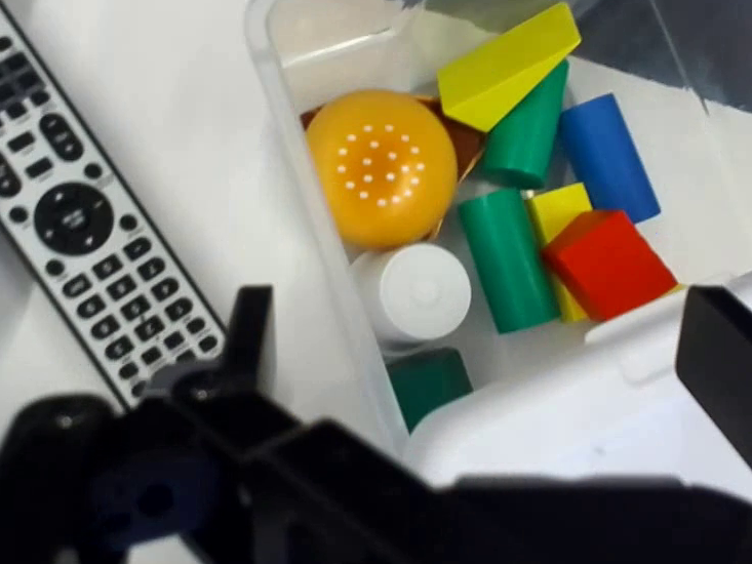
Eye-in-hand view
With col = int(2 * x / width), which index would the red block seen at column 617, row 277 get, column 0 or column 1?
Column 1
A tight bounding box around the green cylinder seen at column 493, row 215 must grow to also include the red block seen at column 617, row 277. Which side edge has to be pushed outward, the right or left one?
Right
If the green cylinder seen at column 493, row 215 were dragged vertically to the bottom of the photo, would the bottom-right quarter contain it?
Yes
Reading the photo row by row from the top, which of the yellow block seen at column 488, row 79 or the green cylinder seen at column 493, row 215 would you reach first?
The yellow block
